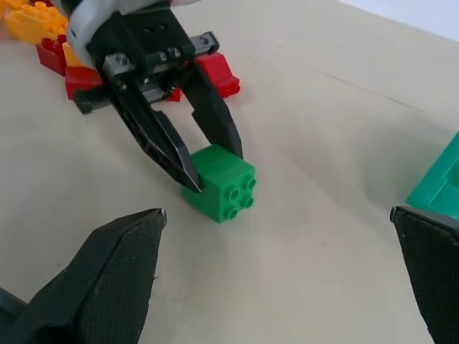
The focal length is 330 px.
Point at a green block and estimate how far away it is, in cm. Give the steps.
Pixel: (227, 176)
Endpoints: (202, 212), (236, 157)
Size in the image = √((236 − 202)² + (212 − 157)²) = 65 px
Physical size ≈ 4.2 cm
Depth = focal length × physical size ÷ size in the image = 330 × 4.2 ÷ 65 = 21.3 cm
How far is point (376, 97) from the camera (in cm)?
39.7
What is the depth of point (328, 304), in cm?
19.7
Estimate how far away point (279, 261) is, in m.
0.211
